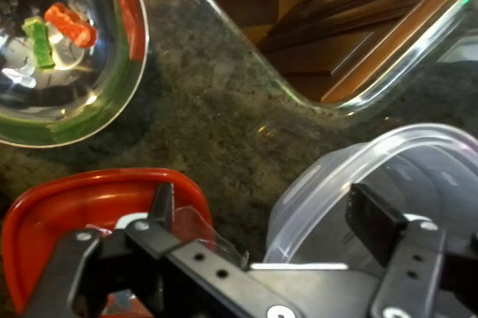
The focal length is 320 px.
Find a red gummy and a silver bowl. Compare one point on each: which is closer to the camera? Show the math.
Red gummy: pixel (72, 26), depth ≈ 21.4 cm
Silver bowl: pixel (31, 95), depth ≈ 19.1 cm
Compare the depths: 19.1 < 21.4
Closer: silver bowl
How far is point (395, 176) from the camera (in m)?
0.267
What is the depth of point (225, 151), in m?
0.257
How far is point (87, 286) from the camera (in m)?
0.089
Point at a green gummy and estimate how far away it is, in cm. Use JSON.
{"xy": [40, 43], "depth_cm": 21.3}
